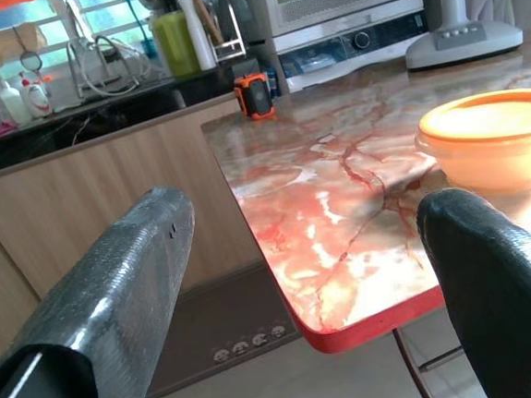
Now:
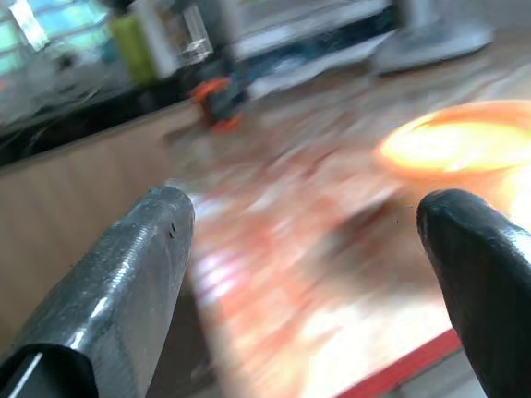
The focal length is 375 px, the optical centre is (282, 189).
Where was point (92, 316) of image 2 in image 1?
on the gripper
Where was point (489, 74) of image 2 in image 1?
[523, 71]
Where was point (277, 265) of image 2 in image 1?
[317, 227]
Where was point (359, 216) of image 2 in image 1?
[392, 189]
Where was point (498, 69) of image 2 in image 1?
out of view
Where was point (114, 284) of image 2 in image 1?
on the gripper
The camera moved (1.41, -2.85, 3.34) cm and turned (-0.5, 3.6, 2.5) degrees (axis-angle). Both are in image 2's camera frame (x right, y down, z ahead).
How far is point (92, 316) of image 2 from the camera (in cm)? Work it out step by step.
Same point in image 1: it moves with the camera, so can't triangulate
Depth by eye ≈ 5.7 cm
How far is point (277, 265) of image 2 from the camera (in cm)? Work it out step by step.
Same point in image 1: (317, 227)
Lens distortion: small
Without the rotation = (317, 227) rotated by (0.5, -3.6, -2.5) degrees = (295, 223)
Disparity in y = 223 - 265 = -42 px
Pixels from centre = 223 - 189 = 34 px
Depth = (focal length × move down - pixels from centre × move ahead) / disparity = (375 × (-2.85) - 34 × 3.34) / (-42) = (-1068.75 - 113.56) / (-42) = -1182.31 / (-42) = 28.2 cm
